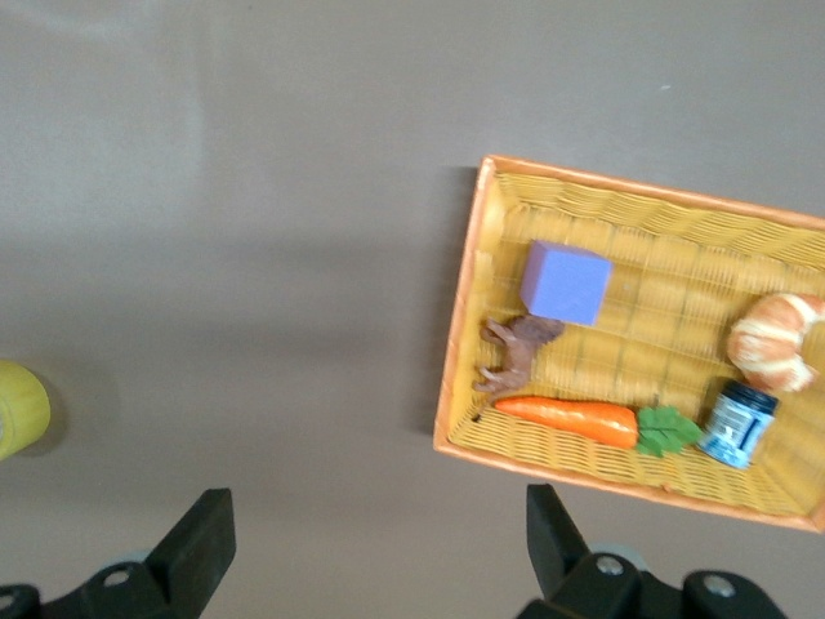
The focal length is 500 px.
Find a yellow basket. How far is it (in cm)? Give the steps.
Location: (694, 257)
Opposite edges: (624, 493), (682, 191)
Size in pixels = √((682 − 624)² + (493 − 191)²) = 308 px
Actual size ≈ 28.5 cm
Depth = focal length × actual size / size in pixels = 500 × 28.5 / 308 = 46.3 cm
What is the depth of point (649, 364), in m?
0.518
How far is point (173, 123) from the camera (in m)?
0.512
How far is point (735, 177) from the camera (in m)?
0.484
